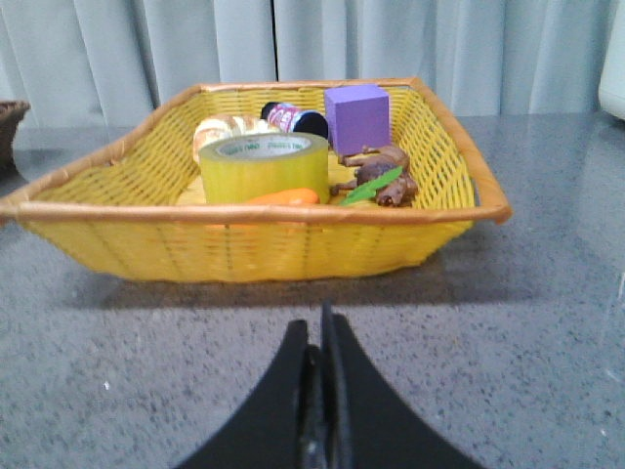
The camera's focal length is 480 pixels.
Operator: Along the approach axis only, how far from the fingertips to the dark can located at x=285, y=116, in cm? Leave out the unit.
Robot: 44.5
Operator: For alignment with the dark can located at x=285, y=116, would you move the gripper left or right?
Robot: left
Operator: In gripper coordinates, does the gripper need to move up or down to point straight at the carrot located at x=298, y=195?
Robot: down
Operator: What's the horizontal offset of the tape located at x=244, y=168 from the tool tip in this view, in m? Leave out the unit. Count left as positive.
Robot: +0.054
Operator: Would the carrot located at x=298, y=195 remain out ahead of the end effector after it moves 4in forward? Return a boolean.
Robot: True
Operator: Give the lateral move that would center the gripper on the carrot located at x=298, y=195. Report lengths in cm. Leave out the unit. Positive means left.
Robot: +1.2
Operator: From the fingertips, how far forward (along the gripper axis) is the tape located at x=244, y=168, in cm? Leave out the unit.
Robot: 25.8
